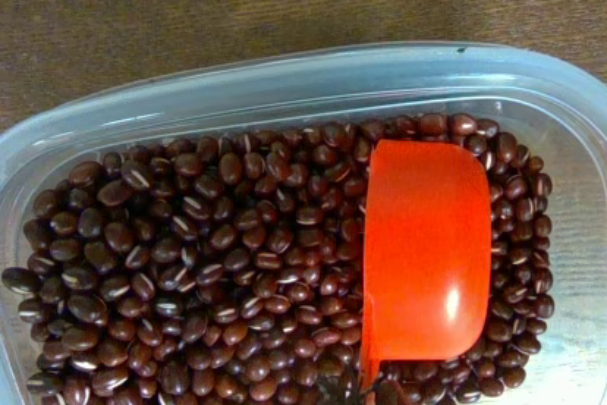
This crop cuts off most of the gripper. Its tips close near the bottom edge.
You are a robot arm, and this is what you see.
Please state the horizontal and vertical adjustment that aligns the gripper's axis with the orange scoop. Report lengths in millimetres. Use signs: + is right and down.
+13, -26

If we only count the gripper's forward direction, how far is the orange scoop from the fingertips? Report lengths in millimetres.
28

